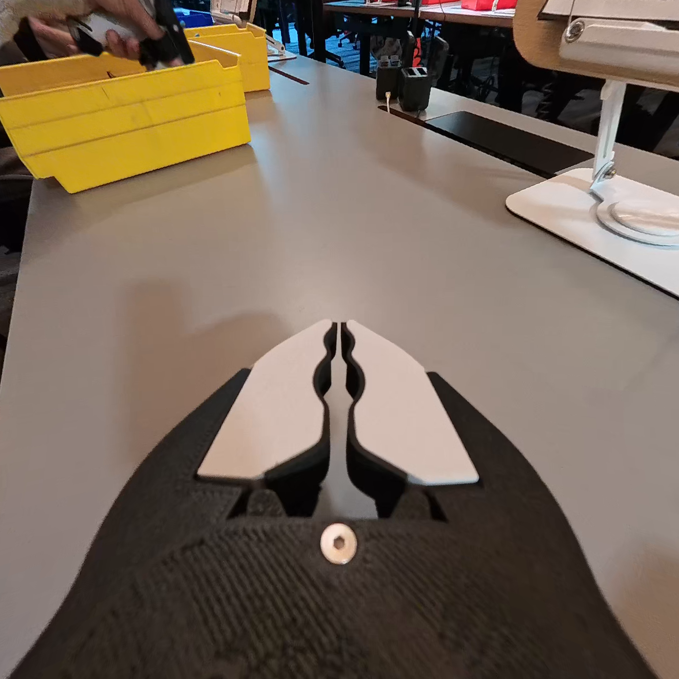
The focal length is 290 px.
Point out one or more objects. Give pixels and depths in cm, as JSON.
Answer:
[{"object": "grey table", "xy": [331, 224], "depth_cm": 32.7}]

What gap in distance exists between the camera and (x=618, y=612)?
126mm

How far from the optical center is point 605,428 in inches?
6.91

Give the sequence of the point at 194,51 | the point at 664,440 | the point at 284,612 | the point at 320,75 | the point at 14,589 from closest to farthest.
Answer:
1. the point at 284,612
2. the point at 14,589
3. the point at 664,440
4. the point at 194,51
5. the point at 320,75

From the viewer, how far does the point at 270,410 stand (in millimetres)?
81

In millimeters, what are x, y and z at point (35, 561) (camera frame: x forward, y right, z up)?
(146, -150, -110)

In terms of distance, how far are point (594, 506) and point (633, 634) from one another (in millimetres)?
48

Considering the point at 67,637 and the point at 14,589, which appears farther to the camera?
the point at 14,589

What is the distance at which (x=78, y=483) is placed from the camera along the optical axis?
0.168m

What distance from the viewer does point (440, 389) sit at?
9.0 centimetres

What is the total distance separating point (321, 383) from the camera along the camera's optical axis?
3.85 inches

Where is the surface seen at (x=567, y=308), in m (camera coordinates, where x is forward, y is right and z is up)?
(0.236, 0.184, 0.025)

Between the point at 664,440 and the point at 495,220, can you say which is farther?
the point at 495,220

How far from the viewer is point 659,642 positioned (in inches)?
4.72

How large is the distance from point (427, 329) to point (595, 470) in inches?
5.00

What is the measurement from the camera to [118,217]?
352 millimetres

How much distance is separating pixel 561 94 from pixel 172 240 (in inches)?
81.99

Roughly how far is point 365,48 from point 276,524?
11.944 feet
